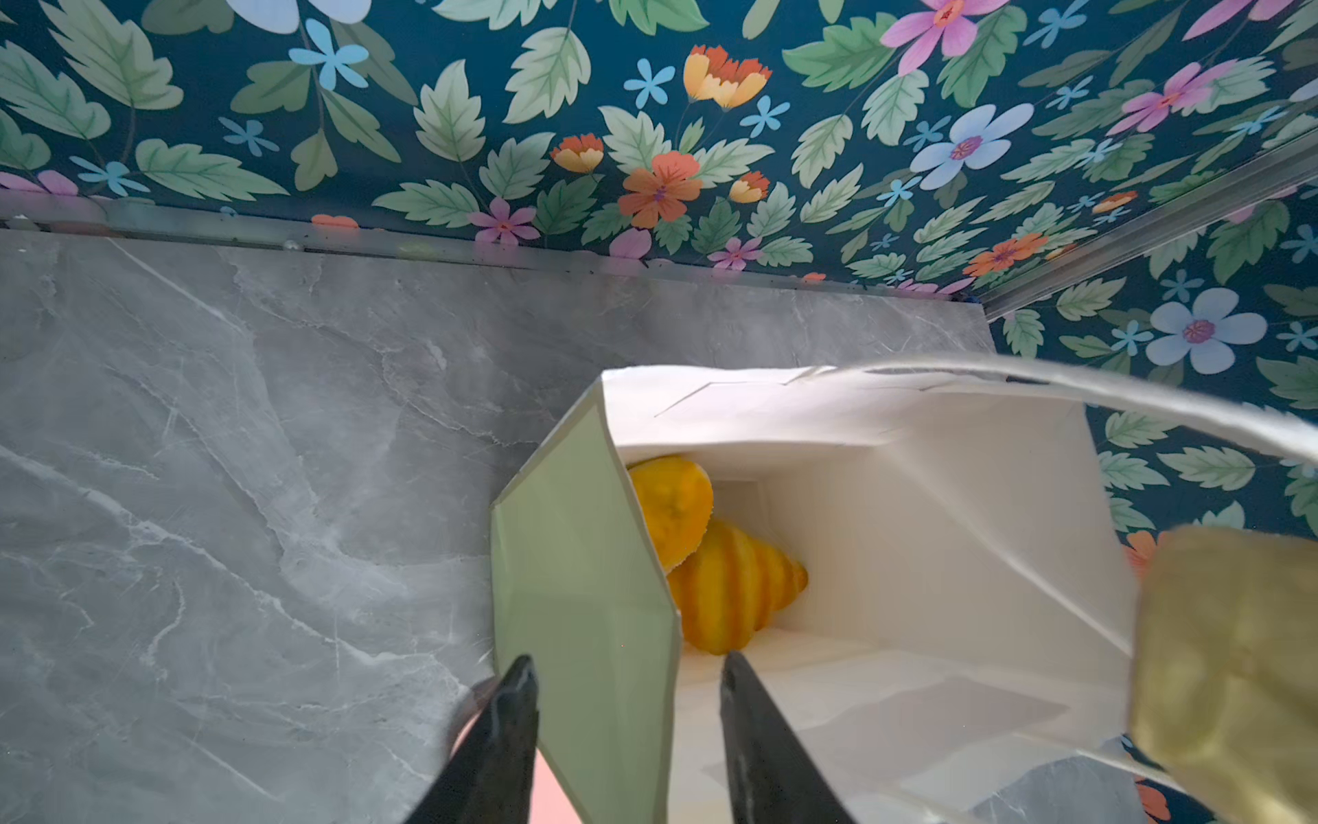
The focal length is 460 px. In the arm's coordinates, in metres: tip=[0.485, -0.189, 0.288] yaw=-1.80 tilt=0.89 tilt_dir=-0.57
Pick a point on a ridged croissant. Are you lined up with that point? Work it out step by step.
Ridged croissant: at (736, 599)
Where the gripper would land, going straight down: (484, 624)
Gap right in the image ≈ 0.136 m
Gap up in the image ≈ 0.014 m
Image right, in the arm's axes = (cos(yaw), sin(yaw)) = (cos(-1.80), sin(-1.80)) = (-0.227, -0.974)
Image up, in the arm's axes = (-sin(yaw), cos(yaw)) = (0.974, -0.227)
Move = gap right × image right + gap up × image up = 0.136 × (-0.227, -0.974) + 0.014 × (0.974, -0.227) = (-0.017, -0.136) m
New position = tip + move = (0.485, -0.189) + (-0.017, -0.136) = (0.468, -0.325) m
Distance to move = √((-0.017)² + (-0.136)²) = 0.137 m
Lined up (within 0.02 m)? 0.137 ≥ 0.02, so no
